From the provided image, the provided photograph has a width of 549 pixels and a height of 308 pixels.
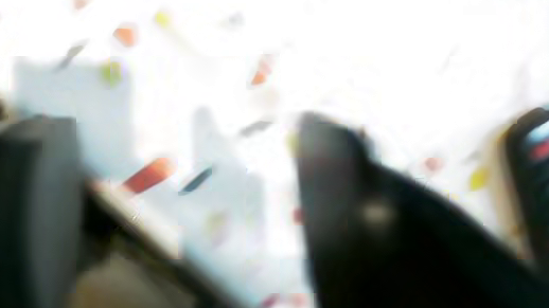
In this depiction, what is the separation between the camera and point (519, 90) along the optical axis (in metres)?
0.281

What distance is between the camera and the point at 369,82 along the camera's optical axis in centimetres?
24.6

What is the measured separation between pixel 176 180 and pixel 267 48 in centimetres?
6.1

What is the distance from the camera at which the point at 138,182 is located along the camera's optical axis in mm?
204

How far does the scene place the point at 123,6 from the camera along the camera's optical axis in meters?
0.195

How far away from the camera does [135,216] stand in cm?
20.5

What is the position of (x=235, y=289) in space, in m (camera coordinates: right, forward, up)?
(-0.016, 0.225, -0.053)

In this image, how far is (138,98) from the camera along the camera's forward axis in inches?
7.90

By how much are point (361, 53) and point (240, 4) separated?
5.6 cm

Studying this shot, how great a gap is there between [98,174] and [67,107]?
0.084ft

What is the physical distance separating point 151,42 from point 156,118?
0.087ft

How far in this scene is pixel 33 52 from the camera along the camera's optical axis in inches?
7.18

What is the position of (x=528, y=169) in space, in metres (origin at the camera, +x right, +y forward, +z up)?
(0.106, 0.270, -0.007)

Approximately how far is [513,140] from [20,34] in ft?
0.686

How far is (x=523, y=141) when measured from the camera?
0.269 m

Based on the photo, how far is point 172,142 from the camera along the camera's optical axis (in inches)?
8.21

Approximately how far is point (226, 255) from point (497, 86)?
144 millimetres

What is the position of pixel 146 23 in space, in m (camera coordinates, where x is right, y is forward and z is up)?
(-0.045, 0.200, 0.046)
